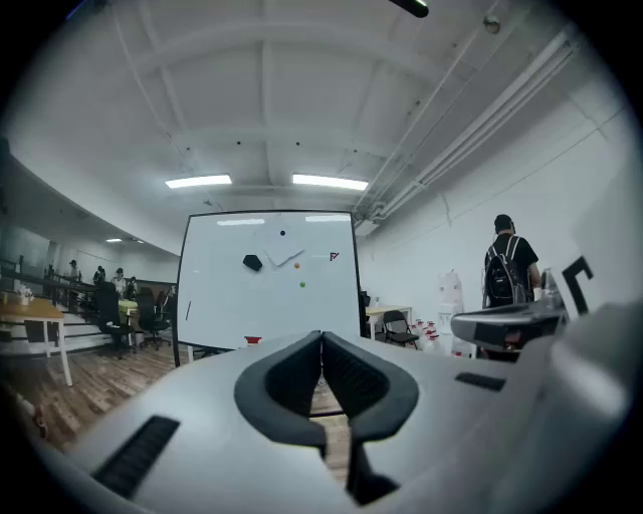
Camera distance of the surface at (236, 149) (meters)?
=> Looks like 2.36 metres.
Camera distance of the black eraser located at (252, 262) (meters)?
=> Looks like 0.85 metres.
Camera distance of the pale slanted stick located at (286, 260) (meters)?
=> Looks like 0.92 metres.
